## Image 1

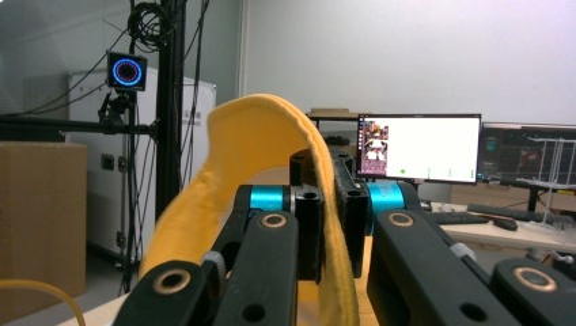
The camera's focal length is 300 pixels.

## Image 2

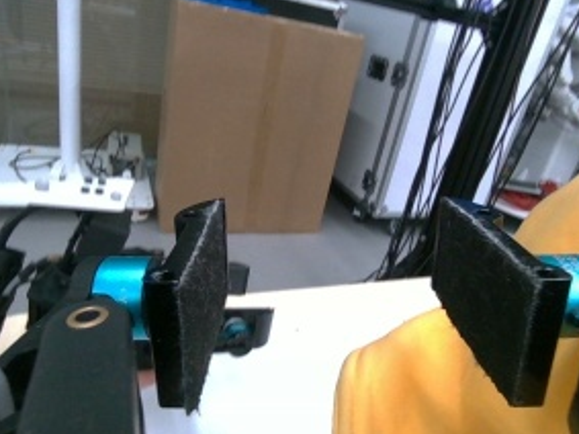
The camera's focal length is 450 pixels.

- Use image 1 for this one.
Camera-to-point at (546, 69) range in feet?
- 8.2 feet
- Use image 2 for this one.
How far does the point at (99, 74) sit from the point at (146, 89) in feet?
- 0.7 feet
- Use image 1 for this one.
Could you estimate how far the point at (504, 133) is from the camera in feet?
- 5.1 feet
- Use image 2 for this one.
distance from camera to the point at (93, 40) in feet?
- 6.7 feet
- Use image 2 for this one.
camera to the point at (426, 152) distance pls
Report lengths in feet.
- 3.9 feet
